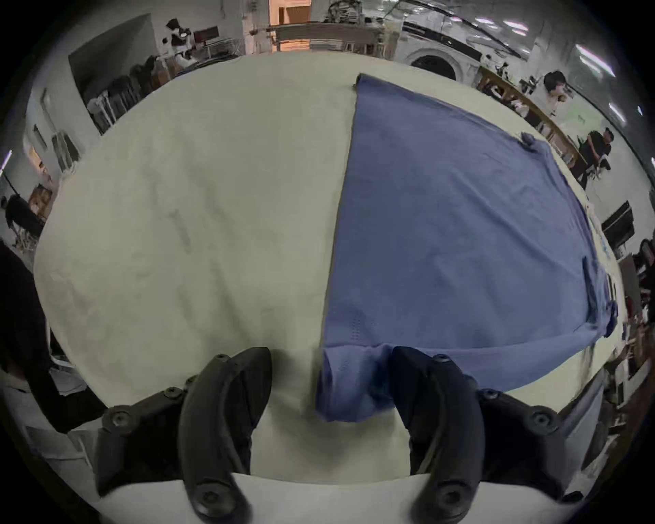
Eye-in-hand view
Determine whether the point at (244, 122) or the point at (395, 241) is closer to the camera.
Options: the point at (395, 241) | the point at (244, 122)
the point at (395, 241)
Which is closer: the point at (351, 225), the point at (345, 107)?
Options: the point at (345, 107) | the point at (351, 225)
the point at (351, 225)
Distance from camera: which is greater, the point at (420, 301) or the point at (339, 157)?
Options: the point at (420, 301) | the point at (339, 157)
the point at (339, 157)
How far is the point at (244, 122) from the point at (215, 174)?
Options: 0.090 metres | 0.018 metres | 0.052 metres | 0.030 metres
0.090 metres
How much distance separates the camera from the point at (215, 174)?
Options: 0.288 metres | 0.534 metres | 0.155 metres
0.155 metres
How far is the point at (395, 241) away from the point at (339, 157)?
Options: 0.096 metres | 0.141 metres
0.096 metres
